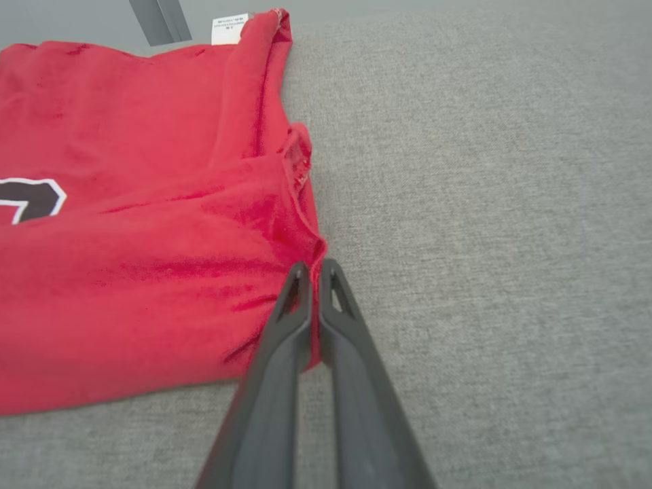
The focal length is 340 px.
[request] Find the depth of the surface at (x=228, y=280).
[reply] About 11.6 cm
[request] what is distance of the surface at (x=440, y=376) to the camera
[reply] About 10.6 cm
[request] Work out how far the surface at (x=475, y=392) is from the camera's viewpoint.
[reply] About 10.4 cm
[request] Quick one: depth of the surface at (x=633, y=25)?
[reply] About 24.5 cm
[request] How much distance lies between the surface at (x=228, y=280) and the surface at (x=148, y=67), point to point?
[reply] About 18.7 cm
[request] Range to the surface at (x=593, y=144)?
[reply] About 16.3 cm
